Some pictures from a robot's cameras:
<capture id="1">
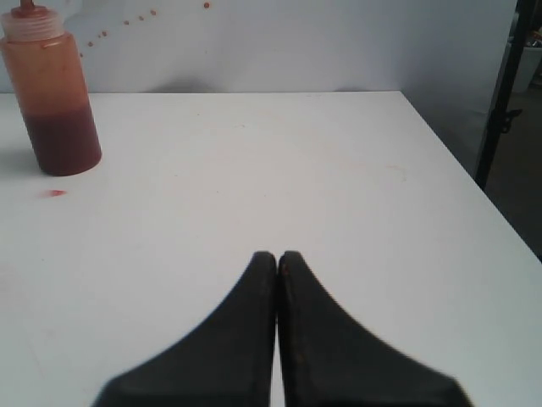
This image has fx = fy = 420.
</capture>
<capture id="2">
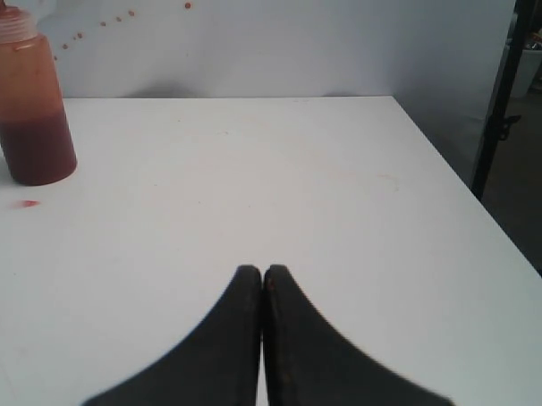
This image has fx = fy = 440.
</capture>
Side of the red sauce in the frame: left.
